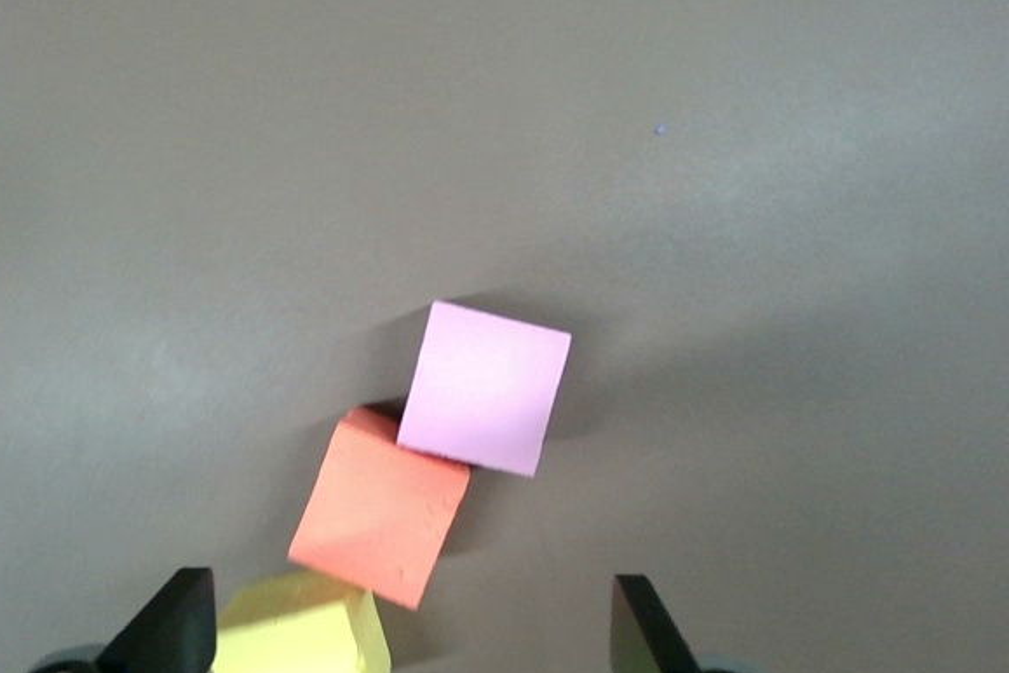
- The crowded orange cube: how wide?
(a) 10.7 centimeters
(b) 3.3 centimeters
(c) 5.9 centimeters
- c
